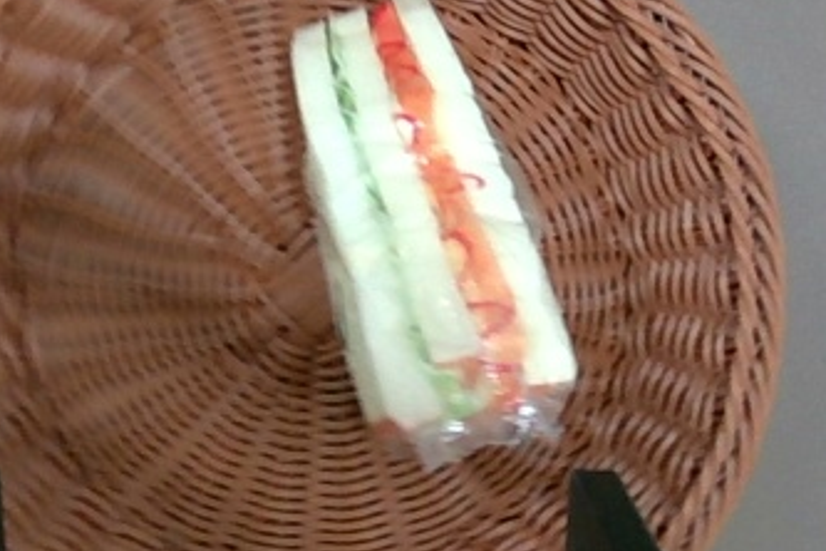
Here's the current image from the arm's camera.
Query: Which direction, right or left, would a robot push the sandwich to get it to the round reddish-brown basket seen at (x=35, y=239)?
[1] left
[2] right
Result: 1
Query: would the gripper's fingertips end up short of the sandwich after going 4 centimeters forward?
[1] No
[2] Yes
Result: 2
